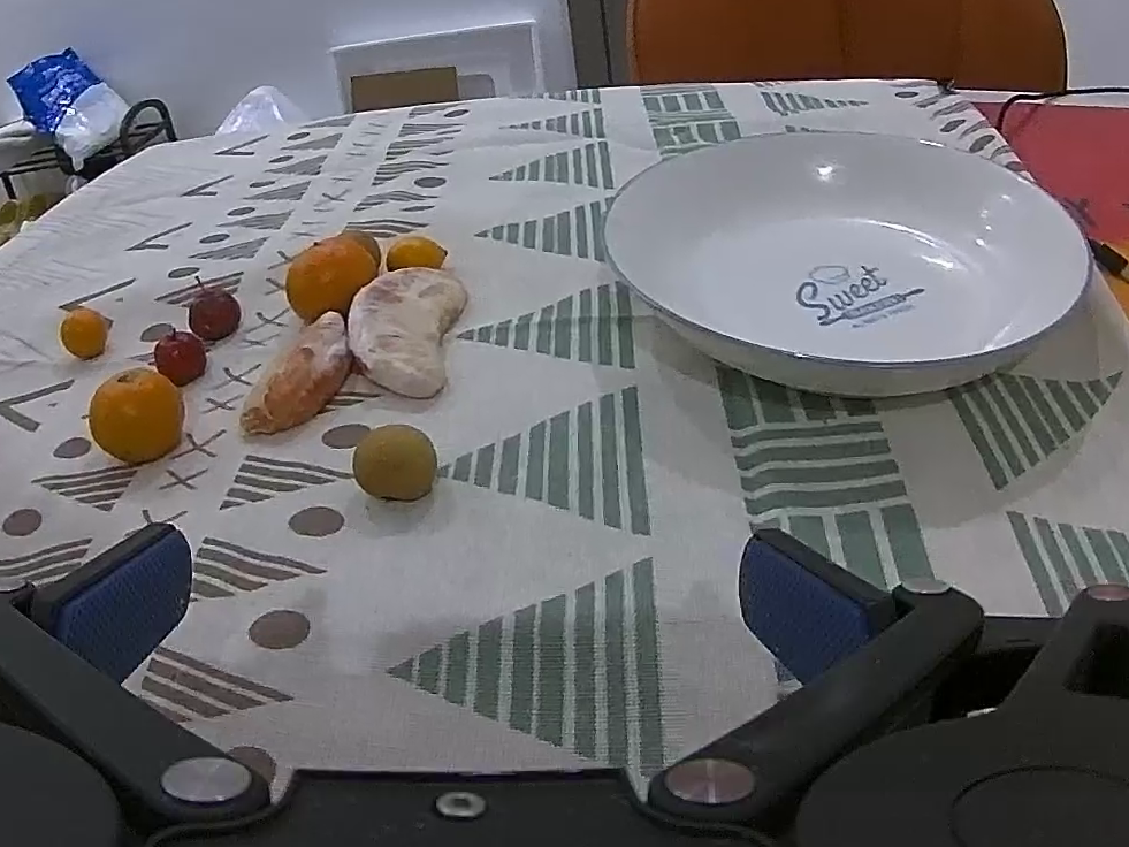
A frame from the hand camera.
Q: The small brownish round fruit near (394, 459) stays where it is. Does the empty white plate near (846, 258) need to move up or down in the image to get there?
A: down
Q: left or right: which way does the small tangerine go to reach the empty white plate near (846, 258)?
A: right
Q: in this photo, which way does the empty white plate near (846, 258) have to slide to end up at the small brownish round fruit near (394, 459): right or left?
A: left
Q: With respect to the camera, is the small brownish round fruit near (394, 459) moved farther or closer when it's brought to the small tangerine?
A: farther
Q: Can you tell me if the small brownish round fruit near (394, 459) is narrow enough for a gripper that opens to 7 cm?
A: Yes
